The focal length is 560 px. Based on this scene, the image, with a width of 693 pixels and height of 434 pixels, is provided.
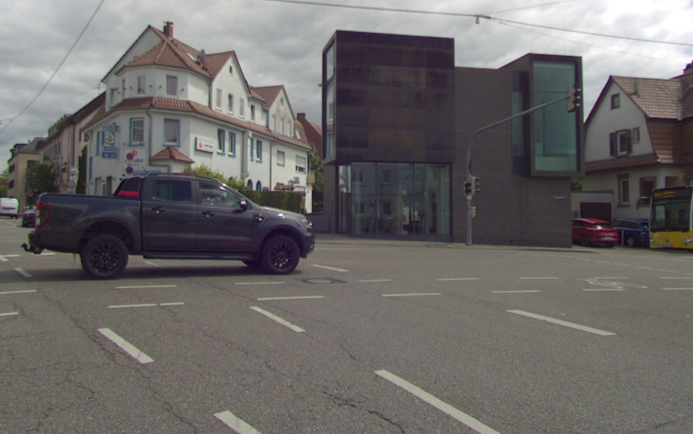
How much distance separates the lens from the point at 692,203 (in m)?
24.2

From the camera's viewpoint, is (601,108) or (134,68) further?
(601,108)

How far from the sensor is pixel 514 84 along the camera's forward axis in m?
29.3

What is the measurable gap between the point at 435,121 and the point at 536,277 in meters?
16.5

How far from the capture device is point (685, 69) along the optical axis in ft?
125

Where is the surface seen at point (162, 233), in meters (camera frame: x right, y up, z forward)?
(-3.24, -0.28, 9.80)

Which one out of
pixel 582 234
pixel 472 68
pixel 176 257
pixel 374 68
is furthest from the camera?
pixel 582 234

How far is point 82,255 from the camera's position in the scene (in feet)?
30.3

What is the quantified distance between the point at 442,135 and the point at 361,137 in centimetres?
416

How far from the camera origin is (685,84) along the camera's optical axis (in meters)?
36.7

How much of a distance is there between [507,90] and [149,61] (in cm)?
2270

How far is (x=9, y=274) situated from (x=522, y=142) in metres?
25.3

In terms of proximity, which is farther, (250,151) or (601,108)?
(250,151)

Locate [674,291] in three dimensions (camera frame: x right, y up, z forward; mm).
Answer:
(6007, -1301, 10826)

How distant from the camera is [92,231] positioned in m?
9.27

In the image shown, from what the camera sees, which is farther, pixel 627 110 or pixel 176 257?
pixel 627 110

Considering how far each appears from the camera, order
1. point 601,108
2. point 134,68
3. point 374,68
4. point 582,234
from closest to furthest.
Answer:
1. point 374,68
2. point 582,234
3. point 134,68
4. point 601,108

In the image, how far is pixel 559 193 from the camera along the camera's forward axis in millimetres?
29837

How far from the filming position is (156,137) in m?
35.0

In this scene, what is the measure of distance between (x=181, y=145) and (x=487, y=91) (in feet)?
63.7

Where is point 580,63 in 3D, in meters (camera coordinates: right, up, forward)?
(12.11, 7.80, 29.50)

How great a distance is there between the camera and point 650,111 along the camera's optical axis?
33766 millimetres

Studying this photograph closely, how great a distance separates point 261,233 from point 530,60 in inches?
903
